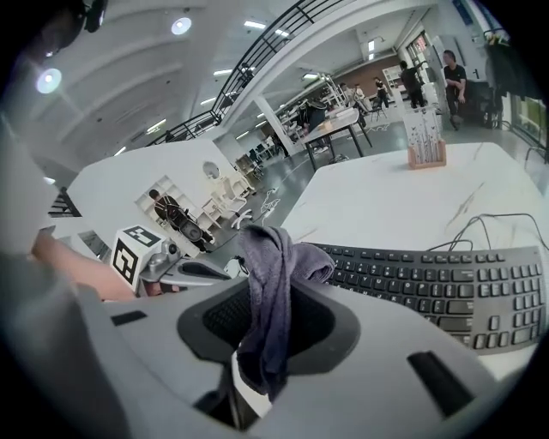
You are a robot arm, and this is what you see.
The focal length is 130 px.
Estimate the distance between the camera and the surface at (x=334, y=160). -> 1.84m.
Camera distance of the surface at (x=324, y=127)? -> 1.30m.
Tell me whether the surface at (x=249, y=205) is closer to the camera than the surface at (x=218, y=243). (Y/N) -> N.
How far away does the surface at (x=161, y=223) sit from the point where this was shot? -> 2.46m.
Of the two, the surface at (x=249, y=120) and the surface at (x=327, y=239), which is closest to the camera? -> The surface at (x=327, y=239).
